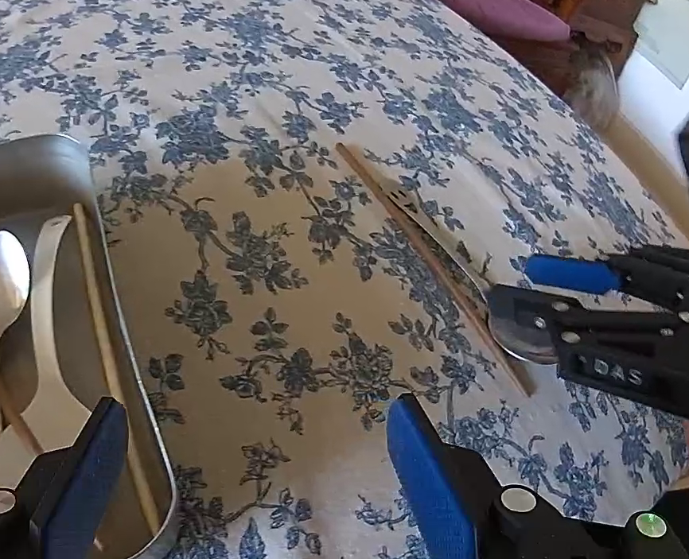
Estimate depth: the spot at 223,157. A rough figure will do. Answer: About 0.31 m
For this image, determine the depth of the spot at 101,347. A rough figure will do. Answer: About 0.20 m
Can you see whether the spot at 653,485 or the spot at 178,413 is farther from the camera? Answer: The spot at 653,485
Compare the spot at 9,530 with the spot at 260,340: which one is closer to the camera? Answer: The spot at 9,530
Determine the distance from the spot at 101,347 to the spot at 260,340. A rough figure will do. Answer: About 0.08 m
Say the depth of the spot at 169,89. A rough figure will do. Answer: About 0.34 m
I want to know how far the spot at 653,485 is from the spot at 178,413. A rough figure will do. Answer: About 0.28 m
